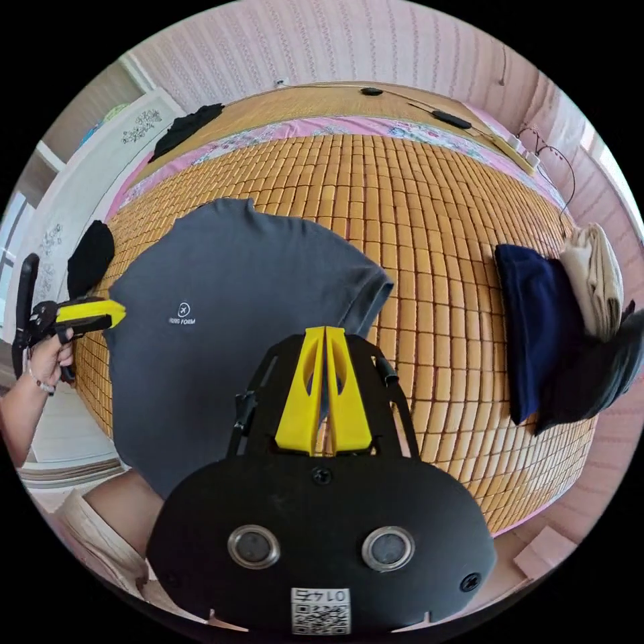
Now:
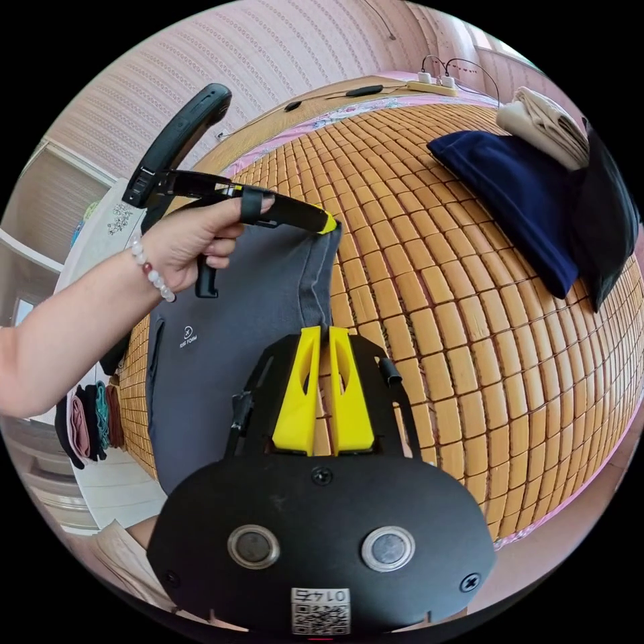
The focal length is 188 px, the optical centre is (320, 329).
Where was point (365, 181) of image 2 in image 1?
[428, 243]
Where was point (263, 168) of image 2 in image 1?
[323, 151]
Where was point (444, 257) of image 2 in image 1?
[458, 364]
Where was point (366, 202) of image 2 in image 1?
[422, 271]
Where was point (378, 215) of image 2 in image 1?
[426, 292]
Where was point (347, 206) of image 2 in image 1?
[403, 265]
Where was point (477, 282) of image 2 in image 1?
[469, 392]
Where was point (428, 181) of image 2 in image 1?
[478, 278]
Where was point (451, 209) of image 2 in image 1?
[483, 319]
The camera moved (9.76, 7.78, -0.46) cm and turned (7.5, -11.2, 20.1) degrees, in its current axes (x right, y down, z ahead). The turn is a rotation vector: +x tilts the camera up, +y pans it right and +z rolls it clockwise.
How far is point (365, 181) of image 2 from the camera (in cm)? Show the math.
Match in image 1: (428, 243)
Lens distortion: too large to triangulate
Depth by eye ~ 25.2 cm
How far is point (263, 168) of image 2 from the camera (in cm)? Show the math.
Match in image 1: (323, 151)
Lens distortion: too large to triangulate
Depth by eye ~ 40.6 cm
